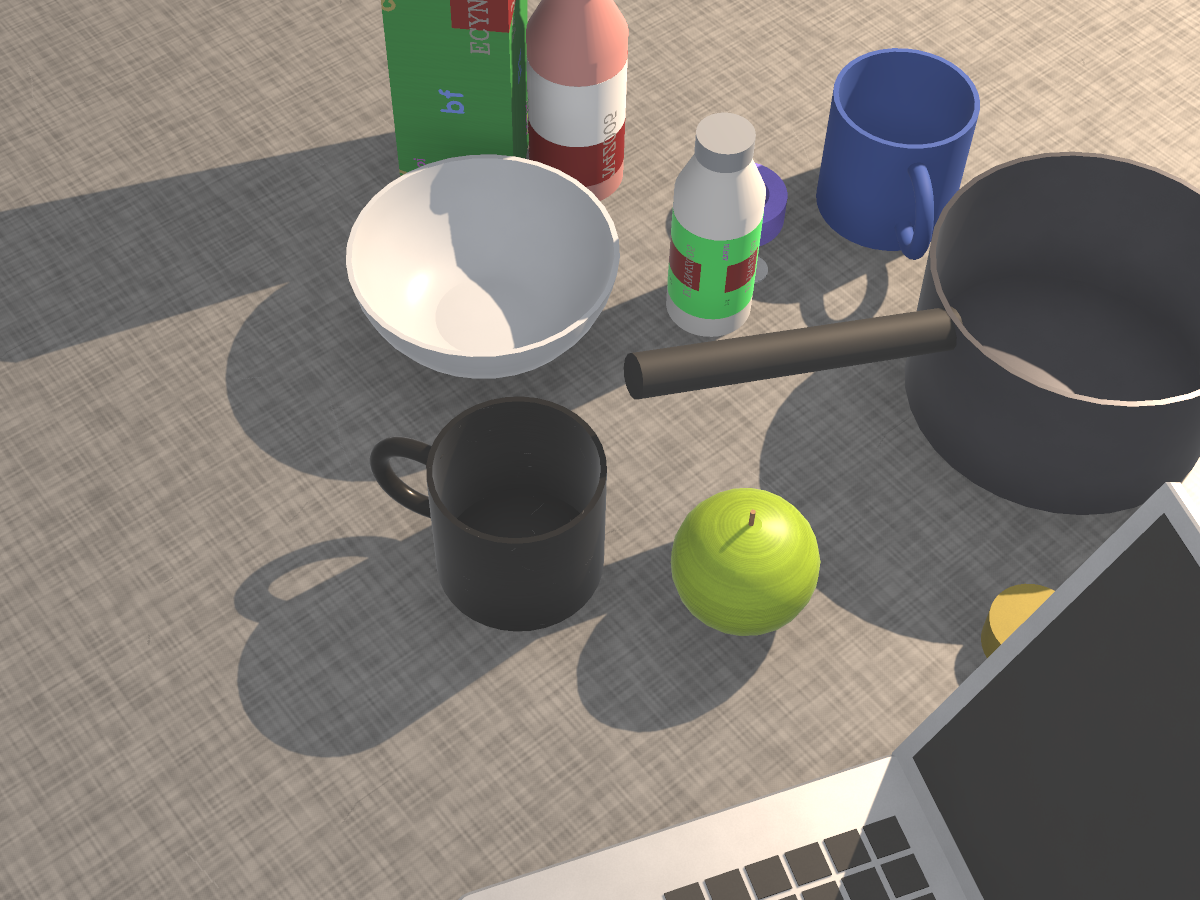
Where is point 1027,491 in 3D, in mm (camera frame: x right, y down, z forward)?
(218, 21, 870)

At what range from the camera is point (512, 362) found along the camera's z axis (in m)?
0.870

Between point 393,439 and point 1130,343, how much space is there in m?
0.415

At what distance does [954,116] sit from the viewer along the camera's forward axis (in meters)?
0.977

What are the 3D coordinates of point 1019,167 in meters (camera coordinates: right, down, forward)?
(0.221, -0.149, 0.898)

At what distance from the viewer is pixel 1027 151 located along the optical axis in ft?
3.396

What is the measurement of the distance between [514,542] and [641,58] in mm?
429

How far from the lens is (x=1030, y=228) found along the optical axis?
0.939m

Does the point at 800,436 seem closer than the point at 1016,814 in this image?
No

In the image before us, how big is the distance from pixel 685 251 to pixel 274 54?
33.9 cm

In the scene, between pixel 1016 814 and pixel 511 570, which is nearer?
pixel 1016 814

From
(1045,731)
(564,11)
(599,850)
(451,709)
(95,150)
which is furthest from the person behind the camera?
(95,150)

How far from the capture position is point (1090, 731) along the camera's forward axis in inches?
27.06

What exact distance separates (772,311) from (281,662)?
0.337m

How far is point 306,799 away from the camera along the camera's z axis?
2.553 feet

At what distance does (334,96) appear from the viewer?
1054 millimetres

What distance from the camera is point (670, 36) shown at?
3.583 ft
